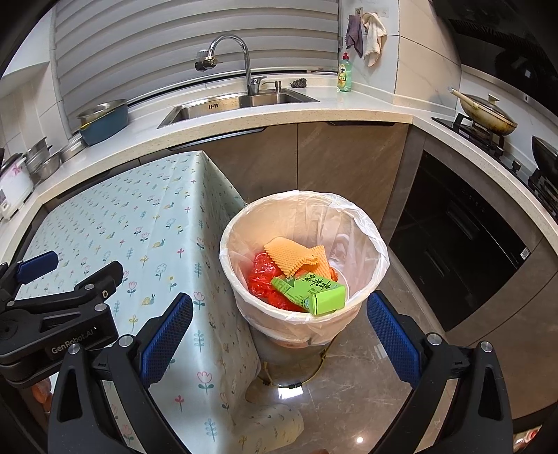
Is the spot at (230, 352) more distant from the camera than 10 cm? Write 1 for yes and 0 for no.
1
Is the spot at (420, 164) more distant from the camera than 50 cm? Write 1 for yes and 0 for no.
1
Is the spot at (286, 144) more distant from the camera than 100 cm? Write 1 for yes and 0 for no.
0
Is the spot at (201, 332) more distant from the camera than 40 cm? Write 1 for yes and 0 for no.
0
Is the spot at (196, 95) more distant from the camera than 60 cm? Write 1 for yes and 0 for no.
1
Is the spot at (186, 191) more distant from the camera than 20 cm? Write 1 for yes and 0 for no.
1
